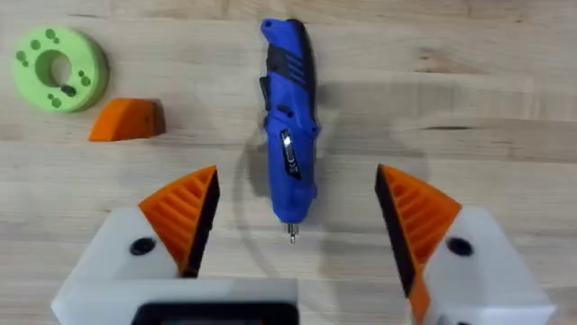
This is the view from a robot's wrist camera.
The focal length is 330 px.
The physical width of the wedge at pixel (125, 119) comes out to 4.0 centimetres.
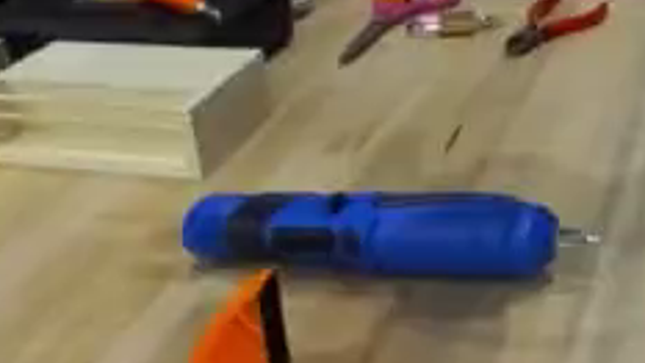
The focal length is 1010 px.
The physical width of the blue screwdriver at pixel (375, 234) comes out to 4.4 centimetres.
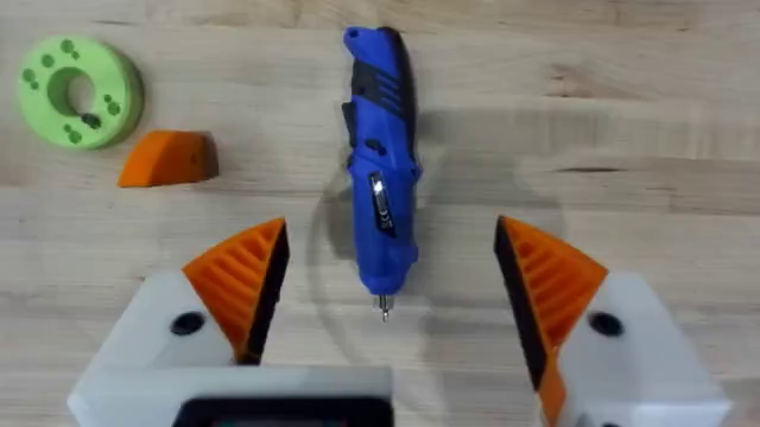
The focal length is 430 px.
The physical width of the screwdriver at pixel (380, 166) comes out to 5.4 centimetres.
